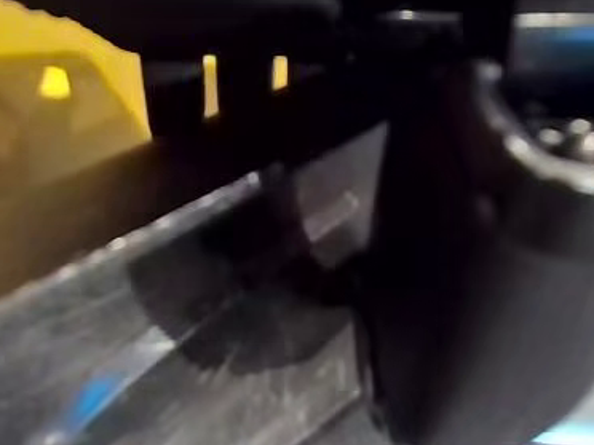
> Guess how far pixel (347, 259) is from the lens.
(1) 2 inches
(2) 3 inches
(2)
> Report the depth value at pixel (551, 230). In inches, please. Round it.
2 inches
> How far is pixel (377, 174) from where the picture was taken?
(1) 1 inch
(2) 3 inches
(3) 2 inches
(2)
> Compute the depth of pixel (61, 244) in camera coordinates.
(1) 2 inches
(2) 1 inch
(1)
